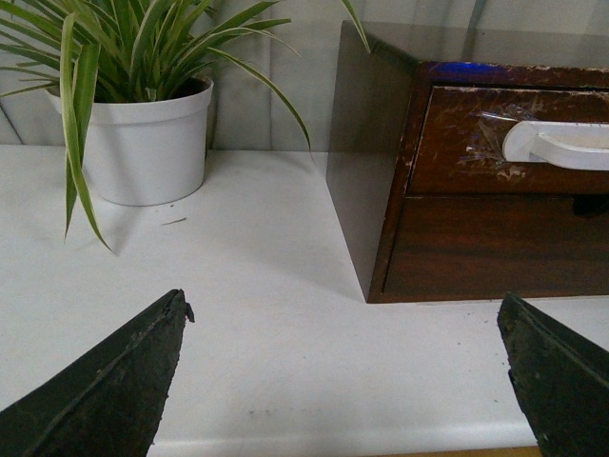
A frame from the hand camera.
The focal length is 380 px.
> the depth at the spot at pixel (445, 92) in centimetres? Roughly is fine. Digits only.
24
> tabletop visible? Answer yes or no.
yes
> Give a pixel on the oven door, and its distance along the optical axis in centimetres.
no oven door in view
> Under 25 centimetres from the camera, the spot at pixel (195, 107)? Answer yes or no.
no
